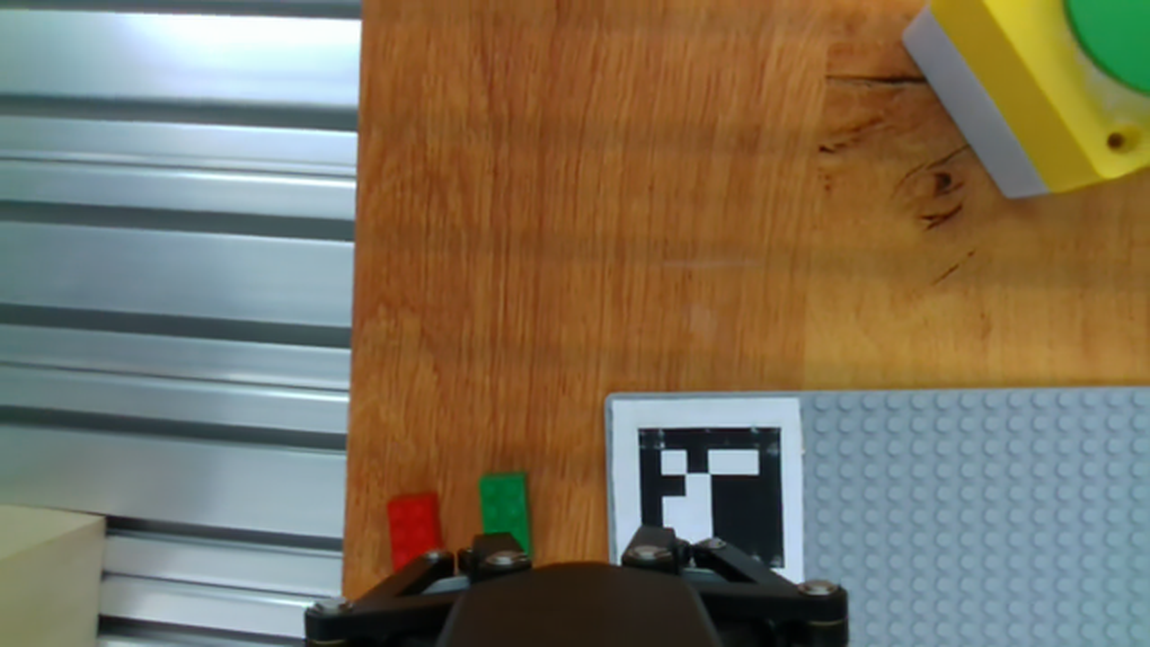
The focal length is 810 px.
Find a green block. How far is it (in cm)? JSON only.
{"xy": [507, 509], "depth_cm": 28.8}
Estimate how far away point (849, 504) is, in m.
0.285
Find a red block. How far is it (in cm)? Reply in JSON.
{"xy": [414, 527], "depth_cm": 29.2}
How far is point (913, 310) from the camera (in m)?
0.280
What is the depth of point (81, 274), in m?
0.310
